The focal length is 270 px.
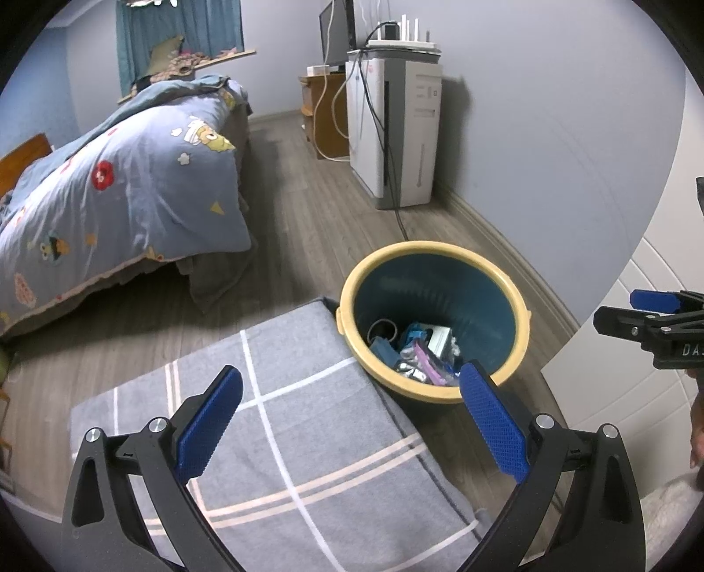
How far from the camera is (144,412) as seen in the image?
26.4cm

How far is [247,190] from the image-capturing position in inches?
46.25

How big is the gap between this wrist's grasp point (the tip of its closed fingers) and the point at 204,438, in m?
0.079

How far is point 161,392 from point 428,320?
483 millimetres

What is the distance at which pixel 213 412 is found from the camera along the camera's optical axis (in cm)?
8.0

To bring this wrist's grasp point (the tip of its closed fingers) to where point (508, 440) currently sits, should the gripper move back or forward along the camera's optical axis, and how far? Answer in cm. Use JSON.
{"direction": "back", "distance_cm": 6.6}

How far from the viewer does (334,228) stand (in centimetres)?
91.4

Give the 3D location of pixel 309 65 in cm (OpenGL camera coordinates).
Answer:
(-44.9, 238.2, -210.2)

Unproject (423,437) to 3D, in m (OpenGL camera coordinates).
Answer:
(0.136, -0.280, -0.450)

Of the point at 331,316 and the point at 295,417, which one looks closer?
the point at 295,417

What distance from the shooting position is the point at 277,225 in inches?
36.97

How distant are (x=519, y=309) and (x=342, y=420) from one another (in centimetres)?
27.2

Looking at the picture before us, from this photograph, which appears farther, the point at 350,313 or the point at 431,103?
the point at 431,103

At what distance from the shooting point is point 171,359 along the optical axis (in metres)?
0.571

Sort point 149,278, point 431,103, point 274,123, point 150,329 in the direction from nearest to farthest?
point 150,329, point 431,103, point 149,278, point 274,123

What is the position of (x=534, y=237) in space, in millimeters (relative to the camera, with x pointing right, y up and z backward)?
(498, 144, -609)

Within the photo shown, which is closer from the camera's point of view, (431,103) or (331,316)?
(331,316)

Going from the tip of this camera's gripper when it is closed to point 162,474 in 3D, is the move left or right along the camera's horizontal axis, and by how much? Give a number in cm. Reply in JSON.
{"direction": "left", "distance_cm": 4.8}

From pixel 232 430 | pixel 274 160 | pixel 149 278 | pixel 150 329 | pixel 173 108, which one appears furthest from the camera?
pixel 274 160

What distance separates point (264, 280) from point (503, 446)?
0.754m

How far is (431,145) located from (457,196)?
0.694ft

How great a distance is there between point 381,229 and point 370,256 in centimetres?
53.1

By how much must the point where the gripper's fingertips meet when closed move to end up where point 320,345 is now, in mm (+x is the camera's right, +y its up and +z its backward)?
(-39, -34, -205)

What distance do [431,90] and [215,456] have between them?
1035 mm

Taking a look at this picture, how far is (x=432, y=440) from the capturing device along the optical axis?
17.49 inches

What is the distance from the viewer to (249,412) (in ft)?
0.916

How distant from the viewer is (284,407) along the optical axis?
284 millimetres
